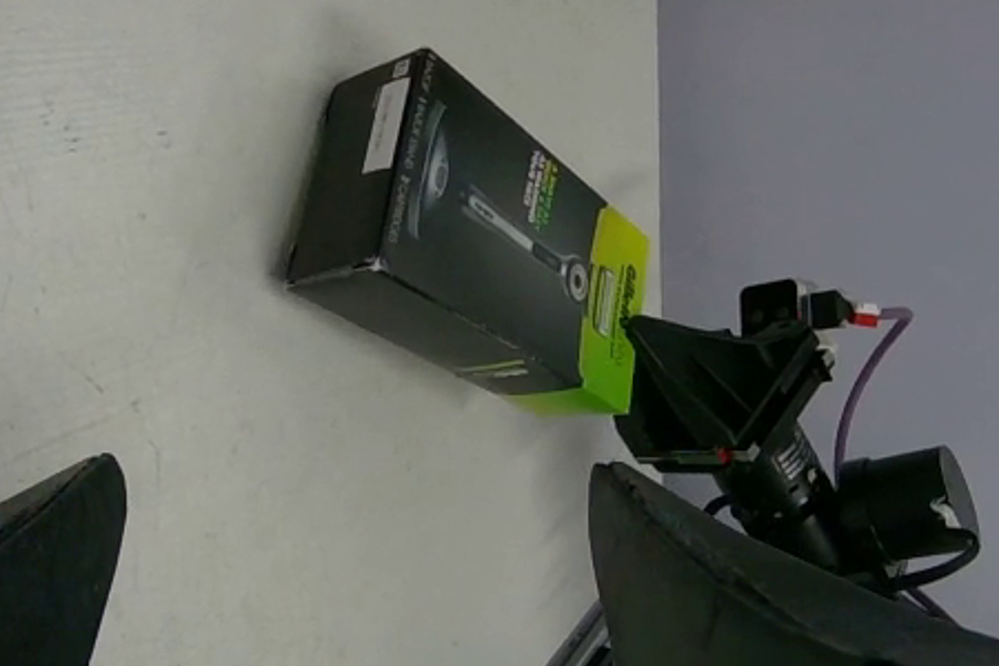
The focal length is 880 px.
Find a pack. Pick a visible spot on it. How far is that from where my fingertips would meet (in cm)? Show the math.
Where the fingertips would meet: at (359, 474), depth ≈ 14.9 cm
Pack: at (460, 245), depth ≈ 34.9 cm
Forward = object depth - fingertip depth = 34.9 - 14.9 = 20.0 cm
Right of the fingertips ≈ 3.4 cm
Down from the fingertips ≈ -6.8 cm
Distance = sqrt(forward^2 + right^2 + down^2) = sqrt(20.0^2 + 3.4^2 + (-6.8)^2) = 21.4 cm
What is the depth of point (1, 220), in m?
0.264
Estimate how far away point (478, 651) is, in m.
0.553
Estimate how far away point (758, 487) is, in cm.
47.8
